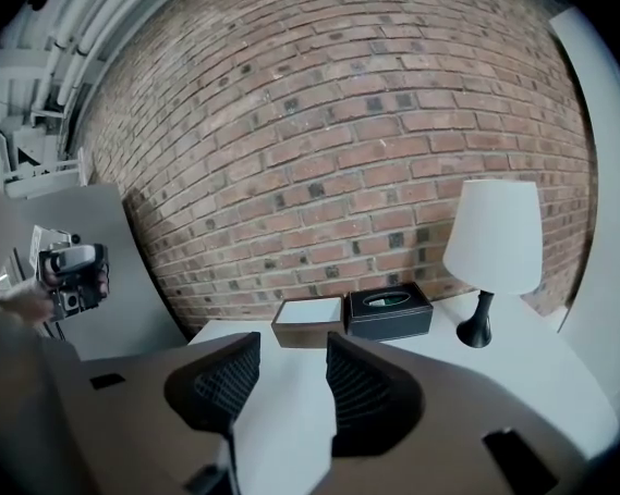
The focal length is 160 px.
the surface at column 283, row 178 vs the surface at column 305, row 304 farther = the surface at column 305, row 304
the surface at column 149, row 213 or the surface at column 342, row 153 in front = the surface at column 342, row 153
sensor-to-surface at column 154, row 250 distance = 24 in
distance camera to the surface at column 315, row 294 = 21 in
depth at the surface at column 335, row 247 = 18 in
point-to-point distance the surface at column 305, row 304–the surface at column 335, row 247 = 8 in
